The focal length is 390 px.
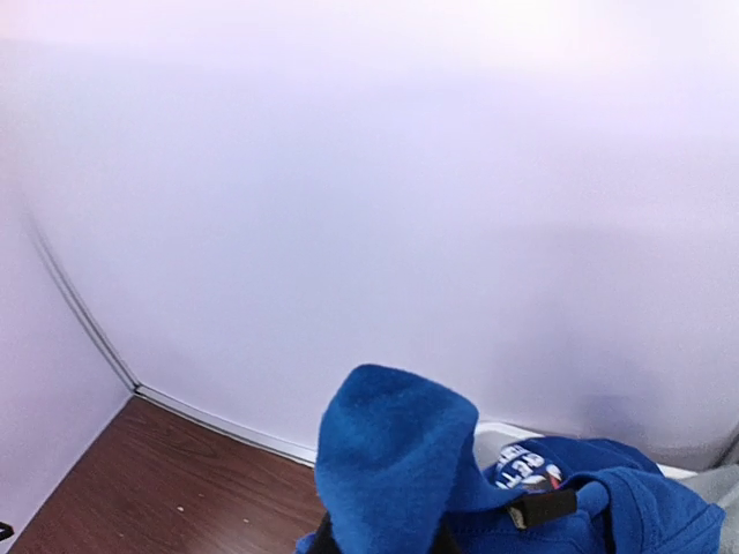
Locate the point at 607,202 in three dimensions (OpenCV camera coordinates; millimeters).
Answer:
(161, -50, 236)

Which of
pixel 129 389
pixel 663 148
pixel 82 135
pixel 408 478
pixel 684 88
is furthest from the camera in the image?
pixel 129 389

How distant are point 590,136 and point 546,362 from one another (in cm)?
20.8

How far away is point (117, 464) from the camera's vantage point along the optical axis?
2.103 feet

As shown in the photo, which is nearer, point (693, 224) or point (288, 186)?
point (693, 224)

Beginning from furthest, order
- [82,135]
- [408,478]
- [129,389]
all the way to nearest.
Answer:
[129,389] > [82,135] > [408,478]

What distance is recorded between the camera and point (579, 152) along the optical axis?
226 mm

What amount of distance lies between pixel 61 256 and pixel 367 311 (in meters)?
0.72

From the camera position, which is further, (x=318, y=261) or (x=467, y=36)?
(x=318, y=261)

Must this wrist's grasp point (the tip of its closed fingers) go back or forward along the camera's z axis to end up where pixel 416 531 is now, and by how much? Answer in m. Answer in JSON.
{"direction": "back", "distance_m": 0.019}

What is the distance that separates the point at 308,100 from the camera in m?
0.28

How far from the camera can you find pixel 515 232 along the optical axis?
278 mm

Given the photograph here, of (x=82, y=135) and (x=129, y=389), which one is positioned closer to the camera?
(x=82, y=135)

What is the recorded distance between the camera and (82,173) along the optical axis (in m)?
0.46

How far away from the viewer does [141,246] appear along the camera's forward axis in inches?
19.18

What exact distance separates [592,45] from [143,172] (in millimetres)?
461

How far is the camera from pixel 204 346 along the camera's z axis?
56.8 centimetres

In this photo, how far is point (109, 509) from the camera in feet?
1.79

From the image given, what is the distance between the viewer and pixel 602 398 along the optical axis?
331 millimetres

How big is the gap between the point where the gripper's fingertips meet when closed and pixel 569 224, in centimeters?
23.3

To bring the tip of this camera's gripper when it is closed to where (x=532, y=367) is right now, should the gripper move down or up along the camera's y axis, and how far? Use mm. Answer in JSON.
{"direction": "down", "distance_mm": 33}

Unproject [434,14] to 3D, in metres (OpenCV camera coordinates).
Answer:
(0.038, -0.166, 0.211)

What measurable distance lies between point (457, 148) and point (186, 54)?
10.13 inches

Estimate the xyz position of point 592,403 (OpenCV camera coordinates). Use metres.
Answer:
(0.219, 0.129, 0.337)

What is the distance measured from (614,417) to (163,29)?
1.932 ft

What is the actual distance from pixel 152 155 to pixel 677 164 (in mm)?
488

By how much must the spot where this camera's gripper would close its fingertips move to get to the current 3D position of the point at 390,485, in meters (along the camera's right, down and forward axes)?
(0.002, -0.003, -0.006)
